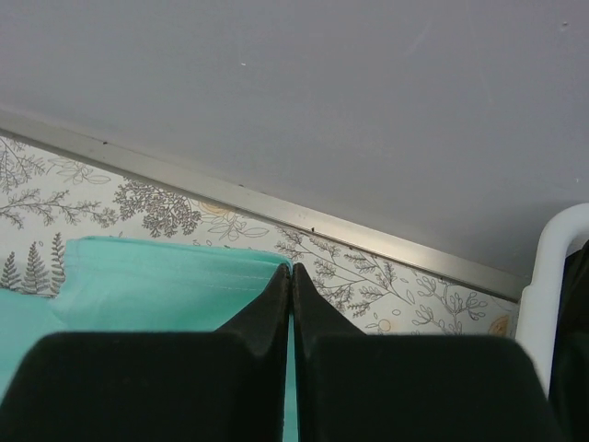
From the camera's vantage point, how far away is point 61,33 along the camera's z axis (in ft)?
0.752

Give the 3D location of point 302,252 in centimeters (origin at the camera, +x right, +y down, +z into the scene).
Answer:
(0.6, 2.2, 29.5)

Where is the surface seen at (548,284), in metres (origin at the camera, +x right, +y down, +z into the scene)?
(0.126, 0.029, 0.177)

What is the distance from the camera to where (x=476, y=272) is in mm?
289

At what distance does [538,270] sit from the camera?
0.182 m

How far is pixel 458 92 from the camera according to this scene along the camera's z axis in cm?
17.0

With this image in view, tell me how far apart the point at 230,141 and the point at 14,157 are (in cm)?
21.6

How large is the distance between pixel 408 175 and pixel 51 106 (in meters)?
0.314

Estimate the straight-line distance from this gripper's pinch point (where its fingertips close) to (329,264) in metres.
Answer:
0.145

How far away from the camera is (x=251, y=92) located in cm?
21.8

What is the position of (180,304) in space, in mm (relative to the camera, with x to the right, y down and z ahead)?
(-69, 48, 219)

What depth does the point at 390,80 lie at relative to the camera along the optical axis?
17.7 cm

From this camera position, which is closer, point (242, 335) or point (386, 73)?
point (242, 335)

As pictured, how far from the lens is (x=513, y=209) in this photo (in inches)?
9.08

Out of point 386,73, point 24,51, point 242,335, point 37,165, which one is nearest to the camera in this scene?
point 242,335

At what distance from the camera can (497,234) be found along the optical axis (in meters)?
0.258

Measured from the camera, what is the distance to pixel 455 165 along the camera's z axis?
214 mm

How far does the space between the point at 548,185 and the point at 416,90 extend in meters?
0.098

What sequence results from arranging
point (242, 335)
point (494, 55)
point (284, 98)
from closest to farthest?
point (242, 335) < point (494, 55) < point (284, 98)

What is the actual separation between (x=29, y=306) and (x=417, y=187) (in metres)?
0.301

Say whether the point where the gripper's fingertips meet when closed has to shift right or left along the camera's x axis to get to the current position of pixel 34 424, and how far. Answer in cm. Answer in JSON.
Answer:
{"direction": "left", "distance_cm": 2.0}

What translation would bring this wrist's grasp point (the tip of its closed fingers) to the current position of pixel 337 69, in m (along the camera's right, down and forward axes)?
(0.023, -0.098, 0.033)

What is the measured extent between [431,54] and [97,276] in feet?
0.747

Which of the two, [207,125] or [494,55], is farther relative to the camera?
[207,125]

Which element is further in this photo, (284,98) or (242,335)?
(284,98)

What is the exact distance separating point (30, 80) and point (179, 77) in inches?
6.32

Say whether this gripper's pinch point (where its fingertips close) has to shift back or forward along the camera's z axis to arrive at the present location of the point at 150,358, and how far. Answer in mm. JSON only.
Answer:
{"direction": "back", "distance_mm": 117}
